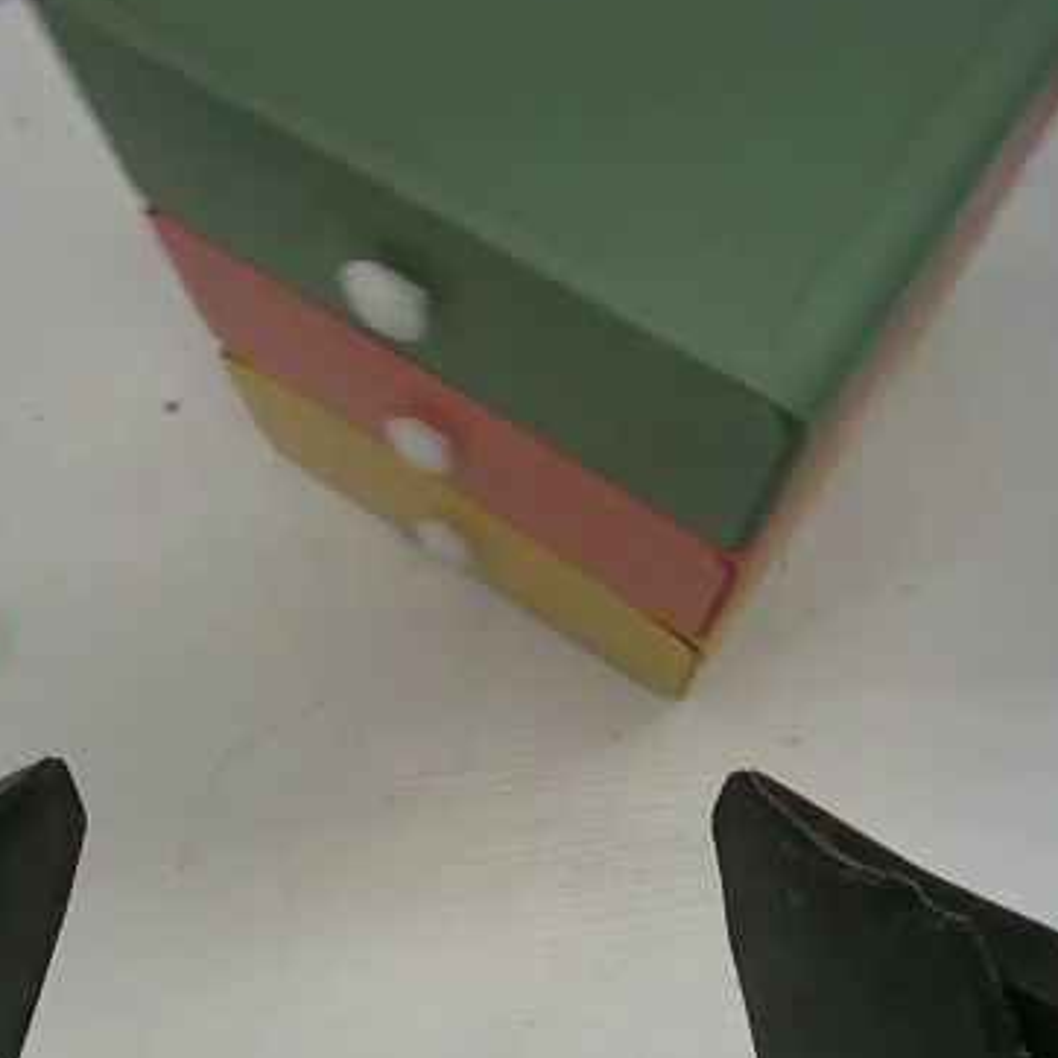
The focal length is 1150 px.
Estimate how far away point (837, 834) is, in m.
0.120
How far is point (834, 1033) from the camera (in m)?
0.108
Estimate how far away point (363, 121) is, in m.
0.219
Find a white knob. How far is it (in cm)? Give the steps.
Location: (387, 296)
Endpoints: (341, 275), (428, 327)
Span in pixels = sqrt((428 - 341)^2 + (327 - 275)^2) = 101 px
True span: about 2.2 cm
Depth = focal length * true span / span in pixels = 1150 * 2.2 / 101 = 25.0 cm
